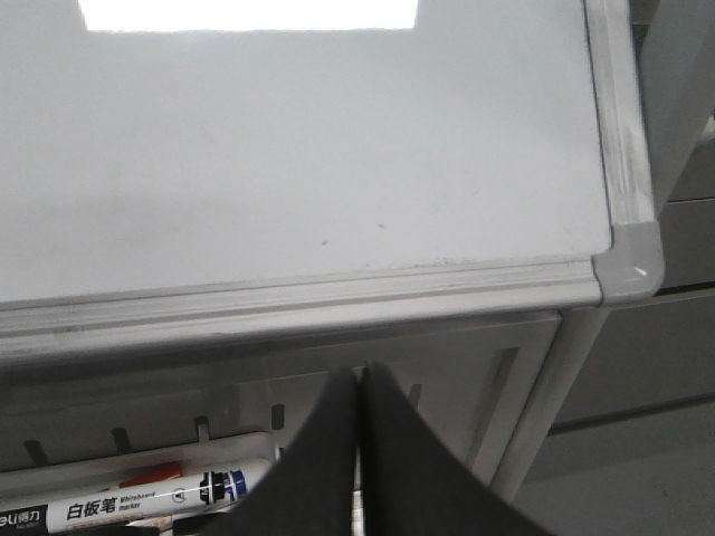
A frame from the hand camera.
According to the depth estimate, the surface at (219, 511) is 28.2 centimetres from the camera.
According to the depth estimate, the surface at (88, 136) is 18.6 centimetres from the camera.
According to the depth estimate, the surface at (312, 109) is 19.8 centimetres from the camera.
